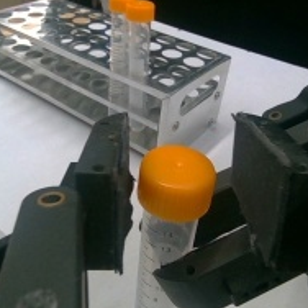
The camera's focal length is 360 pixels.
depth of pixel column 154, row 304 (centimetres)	12
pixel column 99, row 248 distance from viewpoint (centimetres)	8
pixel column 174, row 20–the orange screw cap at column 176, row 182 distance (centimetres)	130
